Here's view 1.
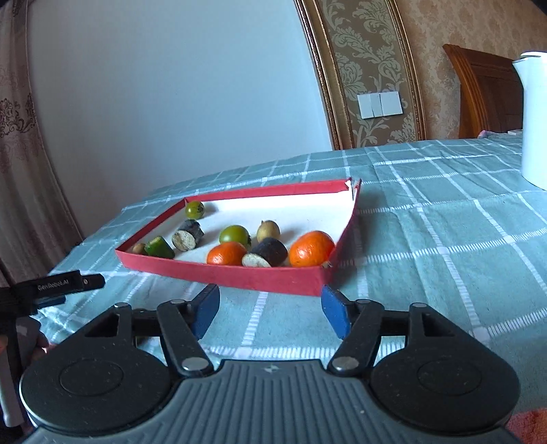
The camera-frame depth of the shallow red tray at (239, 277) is 23.8 cm.
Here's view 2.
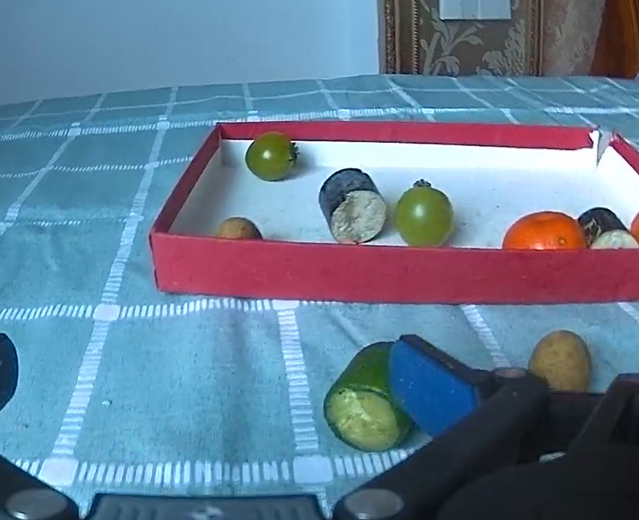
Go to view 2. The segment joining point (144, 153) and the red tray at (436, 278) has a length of 30.5 cm.
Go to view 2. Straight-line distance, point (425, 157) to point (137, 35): 59.7 cm.
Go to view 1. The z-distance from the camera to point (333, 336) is 17.3 cm.
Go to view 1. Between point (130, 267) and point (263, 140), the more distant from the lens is point (263, 140).
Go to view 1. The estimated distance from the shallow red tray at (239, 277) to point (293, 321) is 6.9 cm.
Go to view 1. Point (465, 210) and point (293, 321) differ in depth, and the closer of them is point (293, 321).
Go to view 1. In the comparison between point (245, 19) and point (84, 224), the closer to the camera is point (245, 19).
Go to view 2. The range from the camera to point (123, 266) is 31.1 cm.
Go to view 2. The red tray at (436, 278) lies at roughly 27.4 cm from the camera.
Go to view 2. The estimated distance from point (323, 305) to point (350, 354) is 3.9 cm.
